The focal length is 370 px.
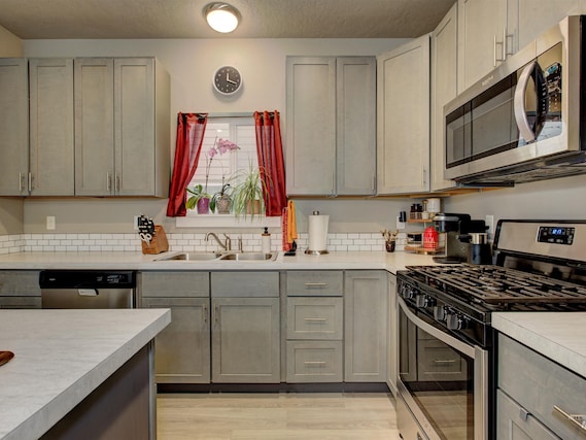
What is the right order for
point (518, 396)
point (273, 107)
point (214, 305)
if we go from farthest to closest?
point (273, 107)
point (214, 305)
point (518, 396)

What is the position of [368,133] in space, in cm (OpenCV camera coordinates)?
(56, -65, 280)

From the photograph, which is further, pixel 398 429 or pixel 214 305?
pixel 214 305

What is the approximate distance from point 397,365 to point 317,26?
2.47 metres

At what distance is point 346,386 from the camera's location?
8.31 ft

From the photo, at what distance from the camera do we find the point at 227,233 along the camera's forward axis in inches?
122

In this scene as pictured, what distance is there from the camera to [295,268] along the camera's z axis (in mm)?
2453

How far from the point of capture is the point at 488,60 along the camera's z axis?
1810 millimetres

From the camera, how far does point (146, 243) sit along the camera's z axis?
2.85 metres

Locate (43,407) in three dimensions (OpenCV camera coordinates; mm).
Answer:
(-386, 290, 575)

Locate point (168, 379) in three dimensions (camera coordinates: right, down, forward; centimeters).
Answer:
(-82, 105, 245)

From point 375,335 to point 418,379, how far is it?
0.79 meters

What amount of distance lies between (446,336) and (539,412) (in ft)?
1.52

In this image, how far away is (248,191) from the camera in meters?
3.03

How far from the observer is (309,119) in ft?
9.10

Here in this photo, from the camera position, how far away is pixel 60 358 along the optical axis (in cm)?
76

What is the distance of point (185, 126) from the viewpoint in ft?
10.1

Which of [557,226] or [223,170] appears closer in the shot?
[557,226]

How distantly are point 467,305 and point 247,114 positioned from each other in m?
2.36

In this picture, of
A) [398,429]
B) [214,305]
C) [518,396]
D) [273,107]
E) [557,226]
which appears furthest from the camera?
[273,107]

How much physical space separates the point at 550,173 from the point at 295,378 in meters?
1.87

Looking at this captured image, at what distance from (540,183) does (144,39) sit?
3.05 metres

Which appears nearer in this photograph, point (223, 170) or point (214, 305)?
point (214, 305)
